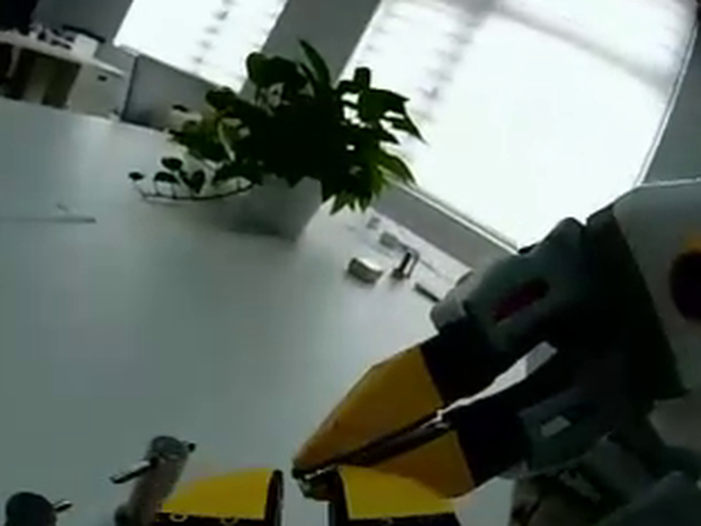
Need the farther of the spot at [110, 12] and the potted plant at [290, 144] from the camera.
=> The spot at [110, 12]
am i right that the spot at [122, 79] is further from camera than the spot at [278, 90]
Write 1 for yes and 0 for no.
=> 1
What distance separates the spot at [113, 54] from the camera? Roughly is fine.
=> 3.6 meters
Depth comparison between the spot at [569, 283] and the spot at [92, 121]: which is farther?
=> The spot at [92, 121]
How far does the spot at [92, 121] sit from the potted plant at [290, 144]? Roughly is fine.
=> 0.6 meters
